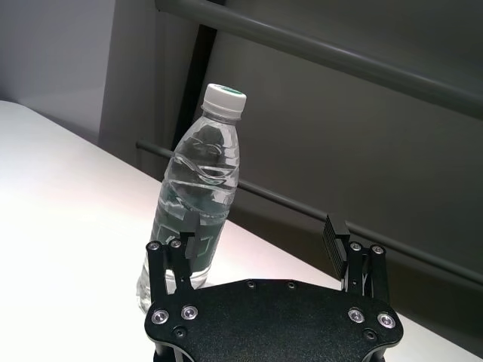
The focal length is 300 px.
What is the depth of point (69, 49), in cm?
56.7
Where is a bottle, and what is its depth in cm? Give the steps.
Location: (198, 204)
Endpoints: (165, 171), (233, 195)
Apparent span = sqrt((233 - 165)**2 + (195 - 171)**2) = 72 px
Actual span ~ 5.6 cm
Depth = focal length * actual span / apparent span = 300 * 5.6 / 72 = 23.3 cm
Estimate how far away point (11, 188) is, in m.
0.390
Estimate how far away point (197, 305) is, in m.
0.106
